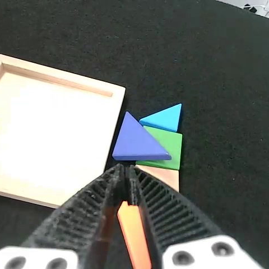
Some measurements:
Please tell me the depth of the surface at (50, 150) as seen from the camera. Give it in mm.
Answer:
200
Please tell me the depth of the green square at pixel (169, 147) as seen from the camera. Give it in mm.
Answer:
212
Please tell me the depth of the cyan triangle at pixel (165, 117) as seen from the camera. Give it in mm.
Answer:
226
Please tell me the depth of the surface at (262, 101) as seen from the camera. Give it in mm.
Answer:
267
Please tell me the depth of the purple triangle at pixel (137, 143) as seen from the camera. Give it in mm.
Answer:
204
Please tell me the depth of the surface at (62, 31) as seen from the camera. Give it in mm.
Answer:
275
